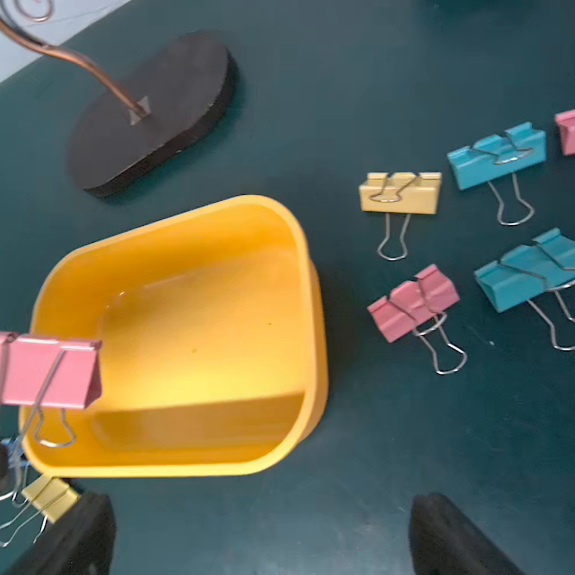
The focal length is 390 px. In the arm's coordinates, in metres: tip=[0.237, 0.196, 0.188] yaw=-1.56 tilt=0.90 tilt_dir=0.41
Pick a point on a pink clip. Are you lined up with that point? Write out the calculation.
Pink clip: pixel (33, 351)
Going straight down, the gripper lands at: (379, 476)
Gap right in the picture: about -0.100 m
Gap up in the picture: about 0.048 m
Picture right, in the arm's axes = (cos(yaw), sin(yaw)) = (cos(-1.56), sin(-1.56)) = (0.011, -1.000)
Picture up, in the arm's axes = (-sin(yaw), cos(yaw)) = (1.000, 0.011)
Move = gap right * picture right + gap up * picture up = -0.100 * (0.011, -1.000) + 0.048 * (1.000, 0.011) = (0.047, 0.101) m
Target = tip + move = (0.237, 0.196) + (0.047, 0.101) = (0.284, 0.297) m
Distance to move = sqrt(0.047^2 + 0.101^2) = 0.111 m
Lined up (within 0.02 m)? 0.111 >= 0.02, so no
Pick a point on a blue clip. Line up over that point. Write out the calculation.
Blue clip: pixel (496, 164)
Going straight down, the gripper lands at: (379, 476)
Gap right in the picture: about 0.091 m
Gap up in the picture: about 0.168 m
Picture right, in the arm's axes = (cos(yaw), sin(yaw)) = (cos(-1.56), sin(-1.56)) = (0.011, -1.000)
Picture up, in the arm's axes = (-sin(yaw), cos(yaw)) = (1.000, 0.011)
Move = gap right * picture right + gap up * picture up = 0.091 * (0.011, -1.000) + 0.168 * (1.000, 0.011) = (0.169, -0.089) m
Target = tip + move = (0.237, 0.196) + (0.169, -0.089) = (0.406, 0.107) m
Distance to move = sqrt(0.169^2 + (-0.089)^2) = 0.191 m
Lined up before moving (within 0.02 m)? 0.191 >= 0.02, so no
